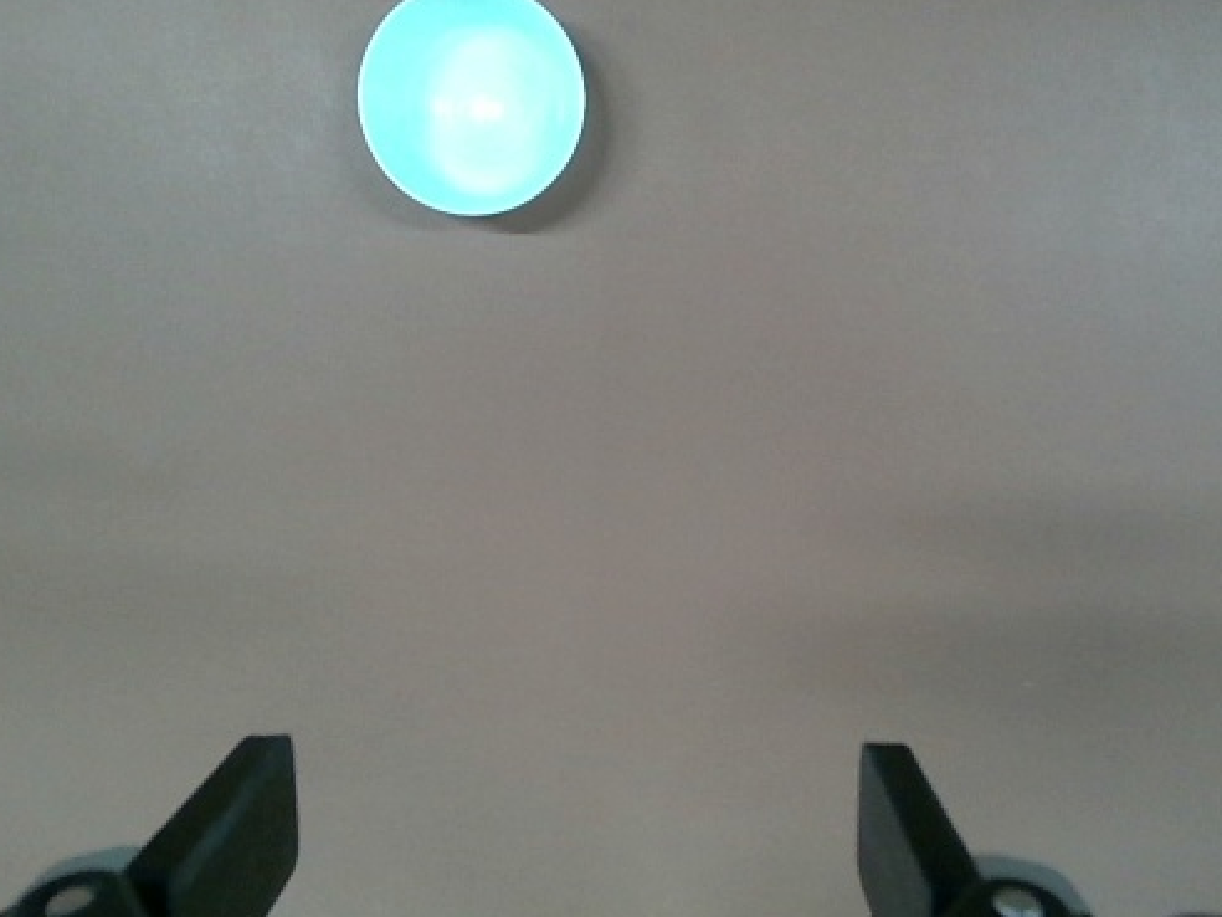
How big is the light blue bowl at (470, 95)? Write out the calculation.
Actual span ≈ 12.5 cm
Edges: (387, 14), (556, 183)
Span in the image = sqrt((556 - 387)^2 + (183 - 14)^2) = 239 px
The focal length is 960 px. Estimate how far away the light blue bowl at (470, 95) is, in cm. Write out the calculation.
Depth = focal length * actual span / span in the image = 960 * 12.5 / 239 = 50.2 cm
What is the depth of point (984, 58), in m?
0.533
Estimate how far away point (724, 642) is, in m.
0.588
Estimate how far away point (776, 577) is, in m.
0.581
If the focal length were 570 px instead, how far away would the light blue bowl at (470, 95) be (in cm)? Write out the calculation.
Depth = focal length * actual span / span in the image = 570 * 12.5 / 239 = 29.8 cm
